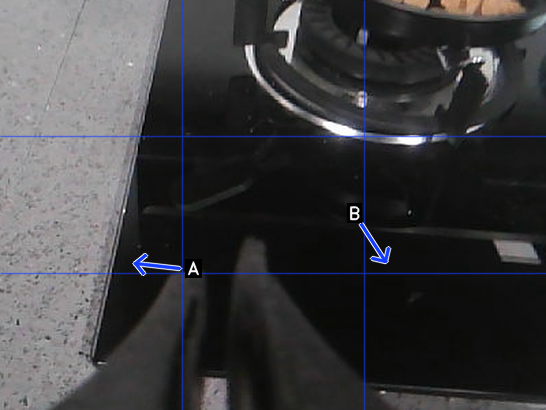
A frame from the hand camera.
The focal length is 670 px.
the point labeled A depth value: 32.6 cm
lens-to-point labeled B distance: 34.4 cm
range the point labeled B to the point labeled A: 12.5 cm
